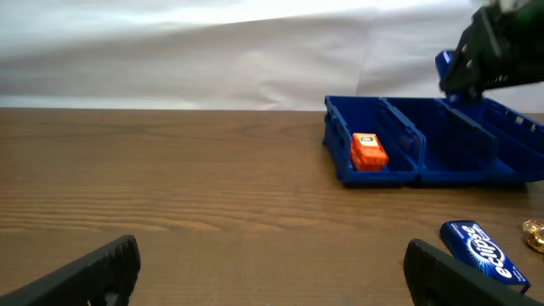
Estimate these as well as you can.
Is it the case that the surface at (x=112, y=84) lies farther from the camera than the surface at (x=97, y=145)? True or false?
True
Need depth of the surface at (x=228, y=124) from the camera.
55.7 centimeters
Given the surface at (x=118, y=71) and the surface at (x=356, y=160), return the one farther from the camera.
The surface at (x=118, y=71)
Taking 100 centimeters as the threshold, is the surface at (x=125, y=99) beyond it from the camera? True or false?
False
